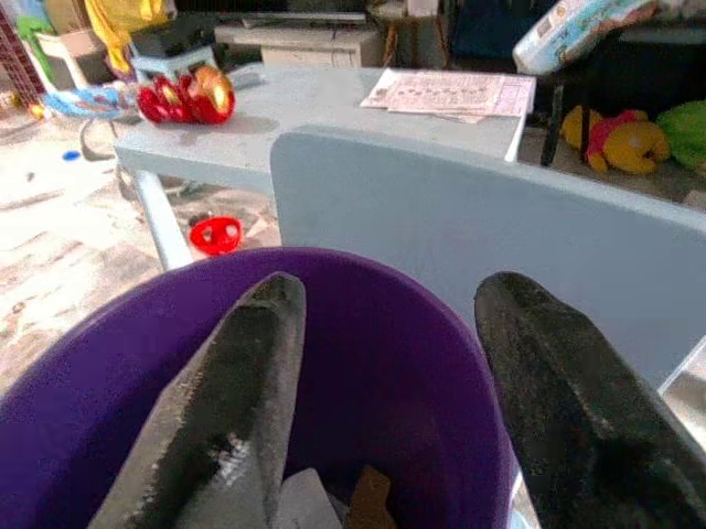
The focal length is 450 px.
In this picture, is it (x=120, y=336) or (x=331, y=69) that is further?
(x=331, y=69)

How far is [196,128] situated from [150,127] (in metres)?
0.102

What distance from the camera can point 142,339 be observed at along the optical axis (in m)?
0.314

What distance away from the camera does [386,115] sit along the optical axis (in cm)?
82.2

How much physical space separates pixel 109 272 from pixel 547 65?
1278 millimetres

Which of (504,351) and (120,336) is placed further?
(120,336)

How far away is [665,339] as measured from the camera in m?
0.286

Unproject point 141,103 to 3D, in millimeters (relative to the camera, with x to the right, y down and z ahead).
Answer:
(-396, -302, 843)

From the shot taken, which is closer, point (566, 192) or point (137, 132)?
point (566, 192)

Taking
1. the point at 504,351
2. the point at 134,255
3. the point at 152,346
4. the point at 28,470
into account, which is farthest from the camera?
the point at 134,255

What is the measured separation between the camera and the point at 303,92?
953mm

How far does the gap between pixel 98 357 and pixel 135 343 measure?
24mm

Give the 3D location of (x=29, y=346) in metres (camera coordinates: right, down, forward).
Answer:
(-0.776, 0.203, 1.078)

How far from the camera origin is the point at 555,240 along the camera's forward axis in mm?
300

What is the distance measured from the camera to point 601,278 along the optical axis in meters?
0.293

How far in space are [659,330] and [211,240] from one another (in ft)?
3.764

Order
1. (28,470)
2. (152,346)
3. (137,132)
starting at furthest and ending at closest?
(137,132), (152,346), (28,470)

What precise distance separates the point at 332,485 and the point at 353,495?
31mm

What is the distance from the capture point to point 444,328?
274 mm

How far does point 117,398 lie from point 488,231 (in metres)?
0.286

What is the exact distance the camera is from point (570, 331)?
0.233 feet

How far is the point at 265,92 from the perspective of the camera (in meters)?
0.972

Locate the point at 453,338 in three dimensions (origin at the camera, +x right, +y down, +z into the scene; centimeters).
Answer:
(6.1, 4.6, 26.7)
